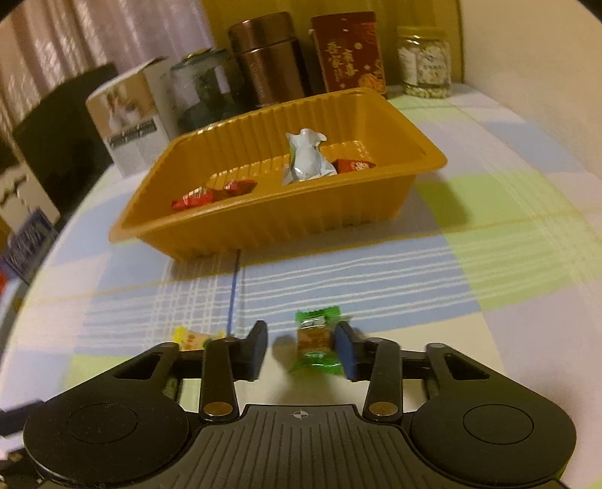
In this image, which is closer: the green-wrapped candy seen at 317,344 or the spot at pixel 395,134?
The green-wrapped candy seen at 317,344, it seems.
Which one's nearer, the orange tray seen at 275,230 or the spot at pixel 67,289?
The orange tray seen at 275,230 sits closer.
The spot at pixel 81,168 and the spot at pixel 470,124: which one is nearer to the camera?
The spot at pixel 470,124.
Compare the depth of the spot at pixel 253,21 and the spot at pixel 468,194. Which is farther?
My answer is the spot at pixel 253,21.
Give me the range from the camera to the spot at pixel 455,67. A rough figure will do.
Its depth is about 44 centimeters.
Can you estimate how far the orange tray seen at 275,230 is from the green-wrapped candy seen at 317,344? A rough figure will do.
They're about 10 centimeters apart.
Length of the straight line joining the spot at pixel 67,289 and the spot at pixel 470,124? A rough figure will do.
About 60 centimeters, straight-line.
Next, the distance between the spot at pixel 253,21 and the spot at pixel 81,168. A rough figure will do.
Roughly 63 centimeters in a straight line.
